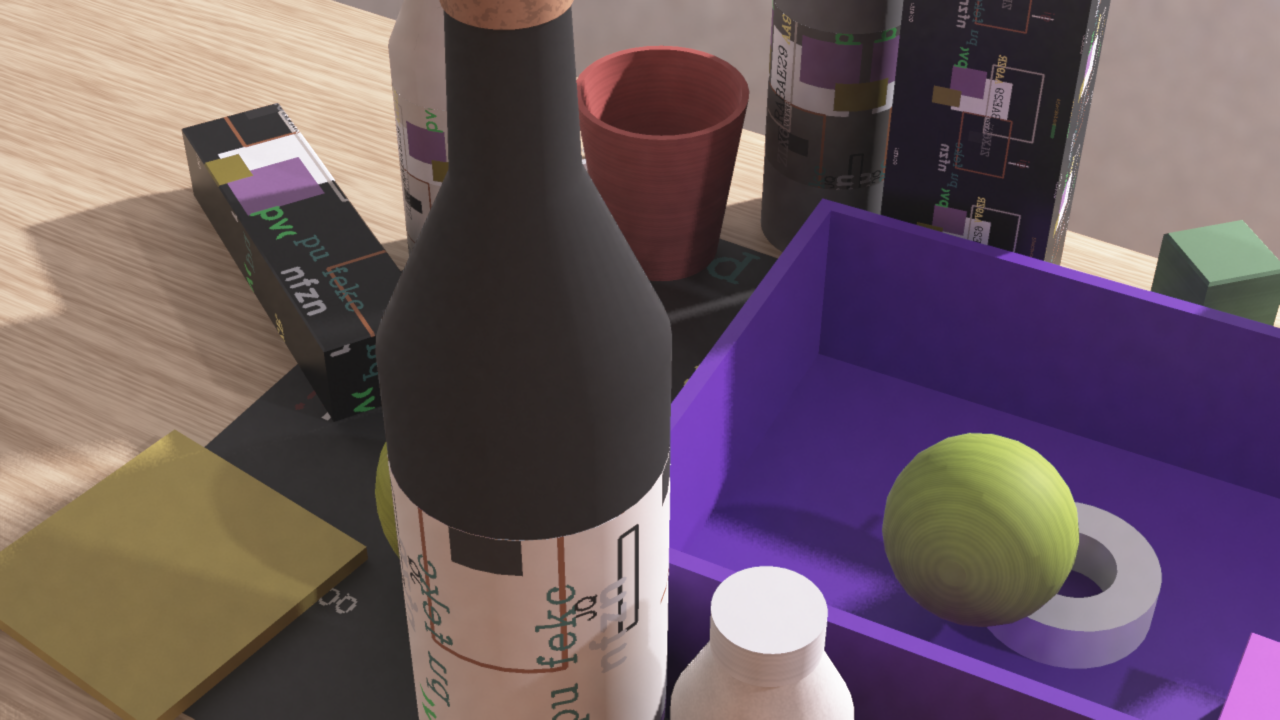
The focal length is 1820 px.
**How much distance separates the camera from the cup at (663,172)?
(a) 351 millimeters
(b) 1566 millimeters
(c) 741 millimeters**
c

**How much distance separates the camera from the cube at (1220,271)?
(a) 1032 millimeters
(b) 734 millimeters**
b

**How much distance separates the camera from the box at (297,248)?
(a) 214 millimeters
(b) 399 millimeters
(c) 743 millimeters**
c

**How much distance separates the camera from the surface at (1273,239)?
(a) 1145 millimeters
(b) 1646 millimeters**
a

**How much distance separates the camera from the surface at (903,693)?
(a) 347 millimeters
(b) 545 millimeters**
b

